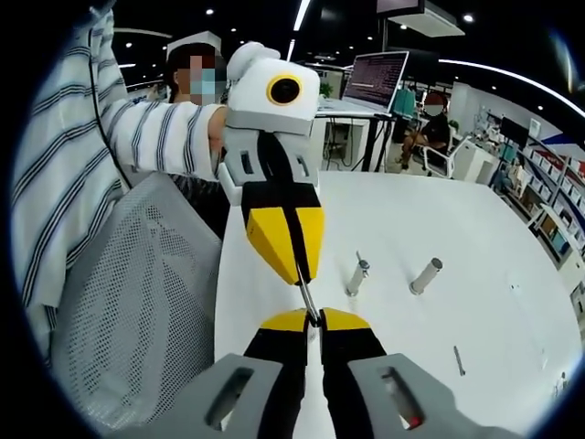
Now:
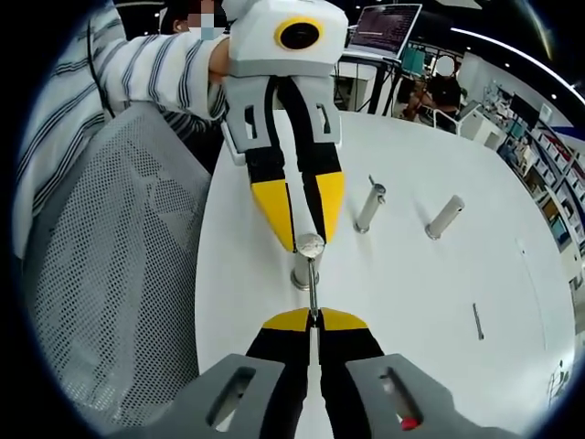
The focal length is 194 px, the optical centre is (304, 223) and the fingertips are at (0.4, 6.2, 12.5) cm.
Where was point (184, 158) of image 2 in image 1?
[197, 225]
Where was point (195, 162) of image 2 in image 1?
[207, 229]
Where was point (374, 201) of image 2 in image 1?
[360, 273]
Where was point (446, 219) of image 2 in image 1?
[427, 278]
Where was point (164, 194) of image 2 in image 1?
[183, 257]
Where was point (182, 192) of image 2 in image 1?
[197, 255]
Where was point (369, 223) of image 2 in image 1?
[357, 288]
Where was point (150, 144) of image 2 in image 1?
[167, 211]
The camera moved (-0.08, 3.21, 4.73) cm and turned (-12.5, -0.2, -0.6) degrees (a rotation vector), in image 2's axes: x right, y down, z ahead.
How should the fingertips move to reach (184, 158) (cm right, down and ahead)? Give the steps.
Same point in image 1: (197, 225)
Lens distortion: too large to triangulate
Estimated depth ≈ 22.0 cm
Right of the camera ≈ -16.6 cm
Down from the camera ≈ -9.0 cm
Offset = (right, down, depth) - fingertips = (-16.6, -9.0, 22.0) - (0.4, 6.2, 12.5) = (-17.0, -15.2, 9.5) cm
Would the fingertips close on that exact spot? no
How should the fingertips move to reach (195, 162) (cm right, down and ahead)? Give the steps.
Same point in image 1: (207, 229)
Lens distortion: too large to triangulate
Estimated depth ≈ 23.9 cm
Right of the camera ≈ -15.8 cm
Down from the camera ≈ -8.9 cm
Offset = (right, down, depth) - fingertips = (-15.8, -8.9, 23.9) - (0.4, 6.2, 12.5) = (-16.2, -15.1, 11.4) cm
Would the fingertips close on that exact spot? no
